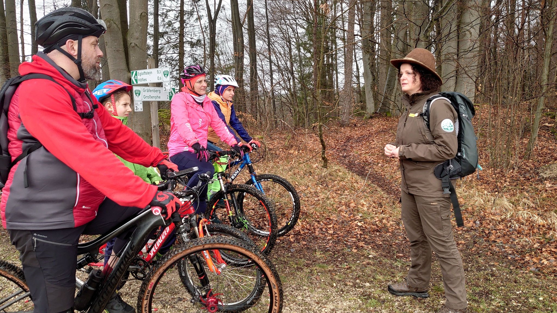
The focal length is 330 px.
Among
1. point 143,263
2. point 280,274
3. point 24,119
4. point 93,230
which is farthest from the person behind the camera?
point 280,274

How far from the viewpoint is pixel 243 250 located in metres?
2.31

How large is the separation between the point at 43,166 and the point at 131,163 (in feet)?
6.98

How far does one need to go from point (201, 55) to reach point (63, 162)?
17.6 meters

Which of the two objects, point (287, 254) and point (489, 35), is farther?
point (489, 35)

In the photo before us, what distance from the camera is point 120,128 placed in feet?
8.98

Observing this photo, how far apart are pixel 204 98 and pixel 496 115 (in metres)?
6.90

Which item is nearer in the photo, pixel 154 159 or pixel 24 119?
pixel 24 119

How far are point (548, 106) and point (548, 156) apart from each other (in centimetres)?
197

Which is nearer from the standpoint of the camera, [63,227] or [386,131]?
[63,227]

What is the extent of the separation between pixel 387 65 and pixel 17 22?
16.8 metres

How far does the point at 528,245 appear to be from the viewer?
15.5 feet

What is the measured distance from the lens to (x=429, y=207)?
294 cm

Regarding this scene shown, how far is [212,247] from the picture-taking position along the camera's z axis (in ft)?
7.64

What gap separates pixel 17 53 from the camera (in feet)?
44.1

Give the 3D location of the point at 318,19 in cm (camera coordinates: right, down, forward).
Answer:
(102, -350, 836)

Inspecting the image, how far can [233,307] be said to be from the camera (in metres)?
2.79

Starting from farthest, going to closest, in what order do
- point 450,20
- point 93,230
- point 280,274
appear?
point 450,20 → point 280,274 → point 93,230

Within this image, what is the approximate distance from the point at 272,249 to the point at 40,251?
2.75 meters

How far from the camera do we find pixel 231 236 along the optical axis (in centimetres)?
293

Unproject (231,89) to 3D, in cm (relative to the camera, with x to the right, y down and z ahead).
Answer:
(-77, -110, 535)

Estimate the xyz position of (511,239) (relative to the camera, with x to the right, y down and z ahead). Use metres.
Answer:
(3.54, 1.26, 4.97)

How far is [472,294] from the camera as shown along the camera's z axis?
3.47m
